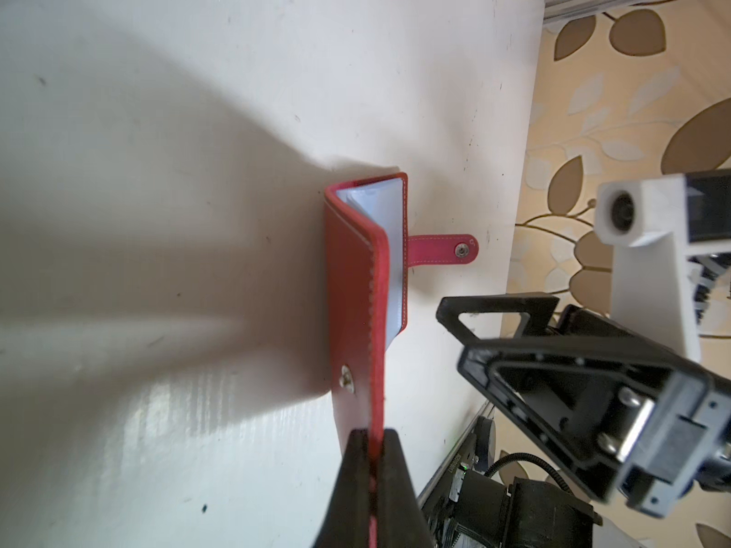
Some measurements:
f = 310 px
How far is it from point [614, 378] over to point [696, 134] in centimeters? No need to be exact. Format: JSON
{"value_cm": 63}

Is point [452, 140] more in the foreground than point [254, 450]? Format: JSON
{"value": false}

When you look at this picture and think about how far things are from the camera, which would you say is nearer, point [667, 195] or point [696, 134]? Format: JSON
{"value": "point [667, 195]"}

Where along the depth axis is point [614, 378], counting from the camera in centimeters? No need to be exact. Format: JSON
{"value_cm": 14}

